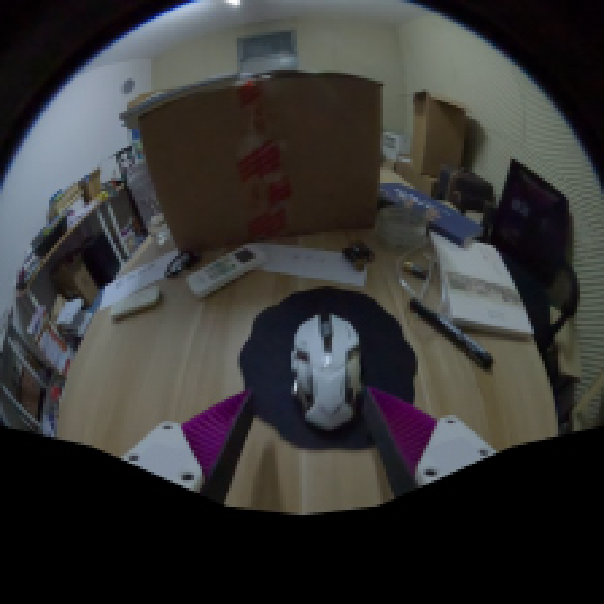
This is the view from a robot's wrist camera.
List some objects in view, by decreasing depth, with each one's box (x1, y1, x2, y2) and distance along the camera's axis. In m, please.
large brown cardboard box: [394, 156, 437, 197]; 1.870 m
white paper sheet: [100, 251, 178, 310]; 0.412 m
white paper sheet: [253, 243, 367, 286]; 0.393 m
white remote control: [186, 245, 267, 299]; 0.375 m
white remote control: [111, 286, 162, 321]; 0.334 m
large brown cardboard box: [121, 73, 383, 251]; 0.319 m
black marker pen: [410, 297, 493, 369]; 0.270 m
black mouse pad: [240, 286, 418, 450]; 0.244 m
white computer mouse: [291, 313, 361, 431]; 0.221 m

